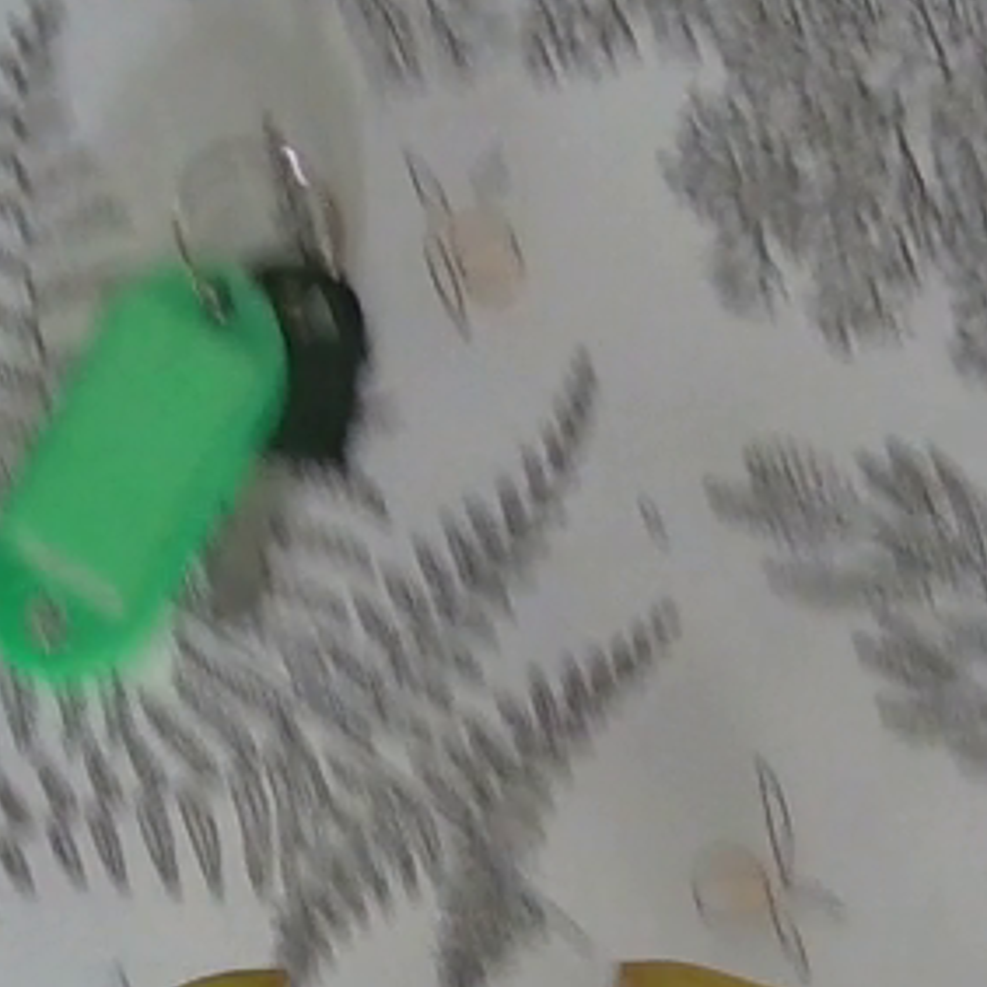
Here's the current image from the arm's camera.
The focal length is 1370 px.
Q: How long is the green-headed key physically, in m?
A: 0.049
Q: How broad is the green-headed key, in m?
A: 0.021
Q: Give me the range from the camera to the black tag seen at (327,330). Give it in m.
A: 0.147
